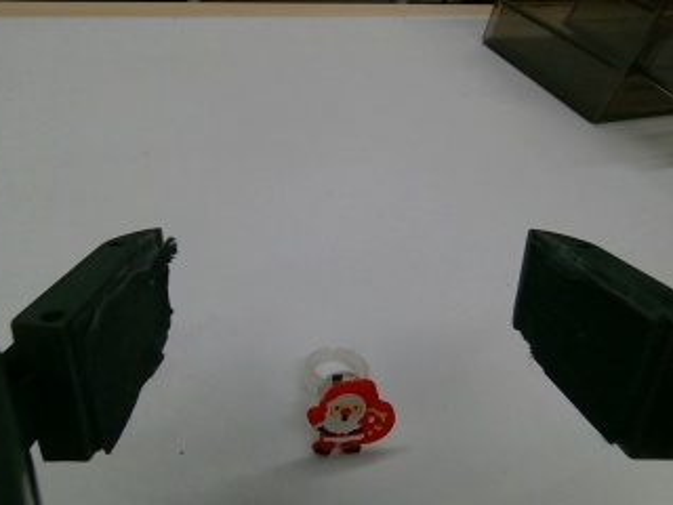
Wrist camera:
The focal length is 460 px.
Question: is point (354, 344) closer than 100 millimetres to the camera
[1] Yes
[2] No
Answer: [2] No

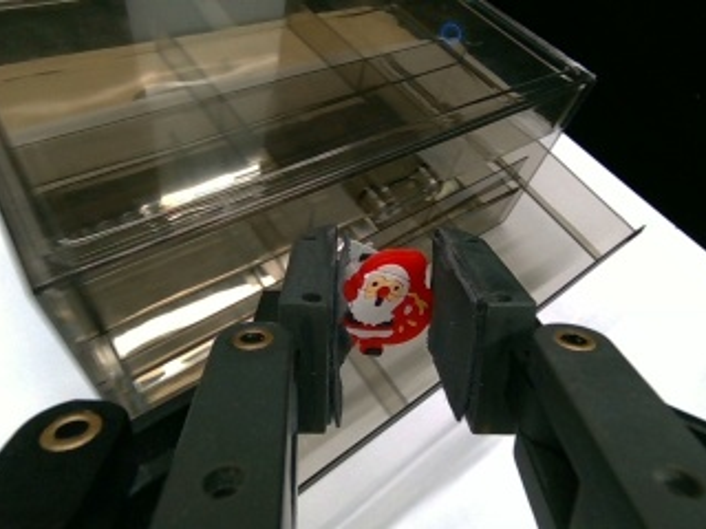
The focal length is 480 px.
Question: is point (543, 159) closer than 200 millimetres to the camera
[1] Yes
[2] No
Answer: [2] No

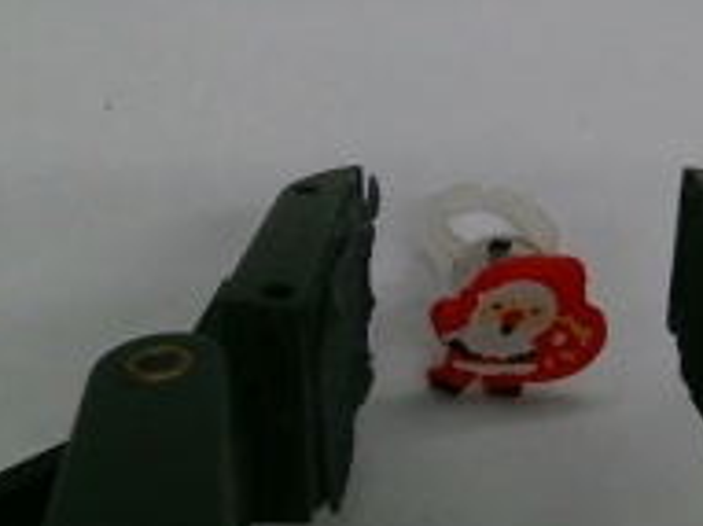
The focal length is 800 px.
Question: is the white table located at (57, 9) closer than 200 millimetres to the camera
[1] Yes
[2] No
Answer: [1] Yes

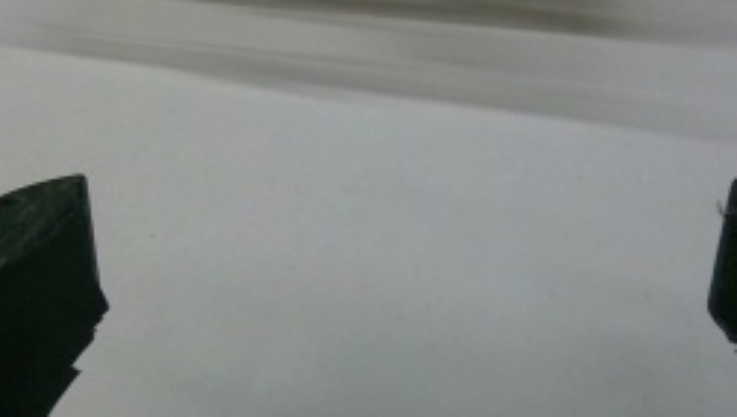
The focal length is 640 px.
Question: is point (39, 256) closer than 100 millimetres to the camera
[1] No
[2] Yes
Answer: [2] Yes

